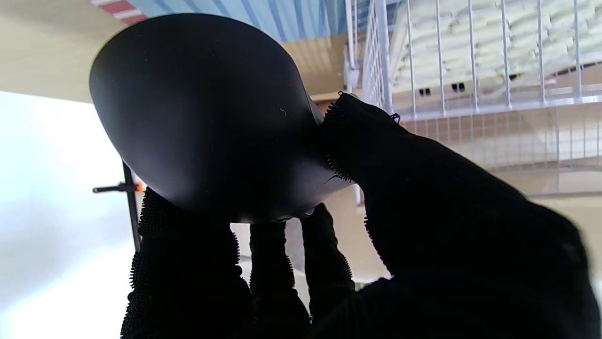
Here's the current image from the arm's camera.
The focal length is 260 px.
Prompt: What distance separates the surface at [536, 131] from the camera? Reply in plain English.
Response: The surface at [536, 131] appears at a camera distance of 45.1 centimeters.

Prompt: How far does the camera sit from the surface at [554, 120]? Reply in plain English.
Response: The camera sees the surface at [554, 120] at a depth of 44.1 centimeters.

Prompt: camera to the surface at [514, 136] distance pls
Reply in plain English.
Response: The surface at [514, 136] has a depth from the camera of 46.1 centimeters.

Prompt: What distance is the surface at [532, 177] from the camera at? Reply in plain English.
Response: The distance from the camera to the surface at [532, 177] is 45.9 centimeters.

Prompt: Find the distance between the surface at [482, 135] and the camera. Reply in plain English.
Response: Seen from the camera, the surface at [482, 135] lies at a depth of 47.5 centimeters.

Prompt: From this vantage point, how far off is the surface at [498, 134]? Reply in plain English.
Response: The surface at [498, 134] lies at roughly 46.8 centimeters from the camera.

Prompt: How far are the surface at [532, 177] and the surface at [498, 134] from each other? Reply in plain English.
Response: distance from the surface at [532, 177] to the surface at [498, 134] is roughly 9.7 centimeters

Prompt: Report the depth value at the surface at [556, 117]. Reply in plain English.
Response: From the viewpoint of this photo, the surface at [556, 117] is 44.2 centimeters away.

